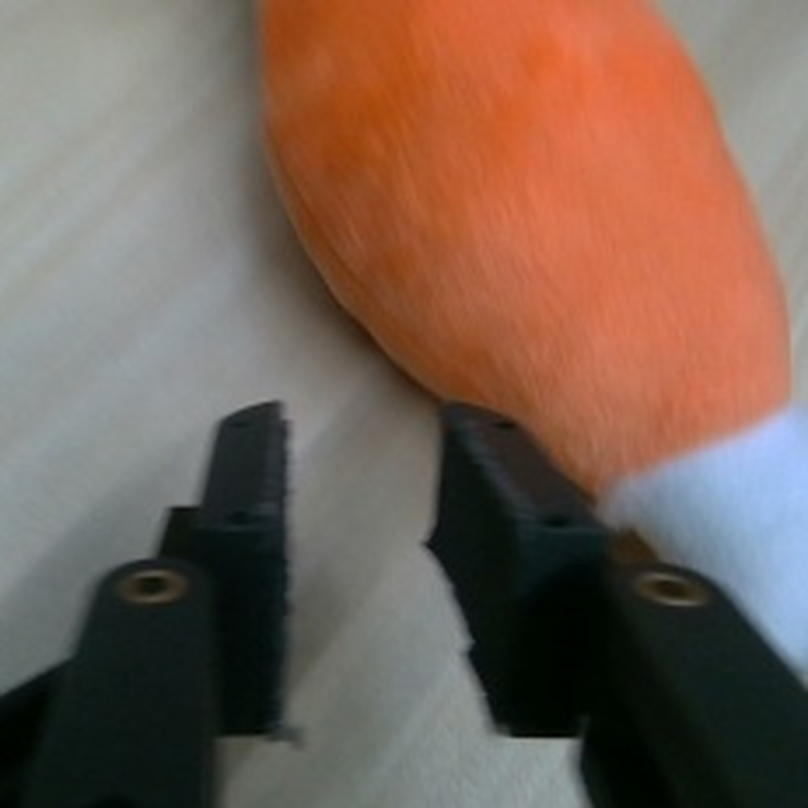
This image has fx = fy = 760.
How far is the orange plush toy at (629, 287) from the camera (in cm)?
11.9
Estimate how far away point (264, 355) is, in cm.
14.8
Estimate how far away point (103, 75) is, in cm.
16.7
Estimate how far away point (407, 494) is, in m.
0.14
